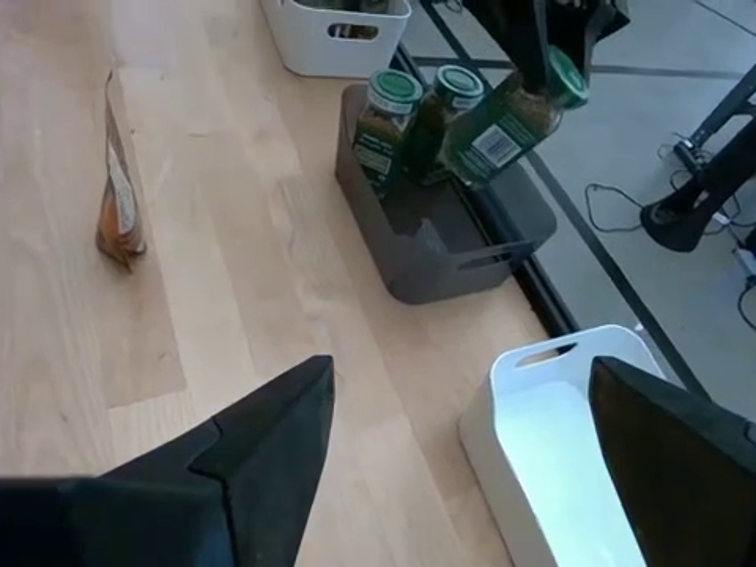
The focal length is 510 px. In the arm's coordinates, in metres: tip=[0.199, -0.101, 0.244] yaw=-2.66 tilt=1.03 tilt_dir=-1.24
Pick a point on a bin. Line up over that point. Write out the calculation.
Bin: at (407, 257)
Spot straight below the gripper: (322, 565)
Gap right in the image ≈ 0.038 m
Gap up in the image ≈ 0.209 m
Image right, in the arm's axes = (cos(yaw), sin(yaw)) = (cos(-2.66), sin(-2.66)) = (-0.886, -0.463)
Image up, in the arm's axes = (-sin(yaw), cos(yaw)) = (0.463, -0.886)
Move = gap right × image right + gap up × image up = 0.038 × (-0.886, -0.463) + 0.209 × (0.463, -0.886) = (0.063, -0.203) m
Target = tip + move = (0.199, -0.101) + (0.063, -0.203) = (0.262, -0.304) m
Distance to move = √(0.063² + (-0.203)²) = 0.213 m
Lined up to begin with (within 0.02 m)? 0.213 ≥ 0.02, so no
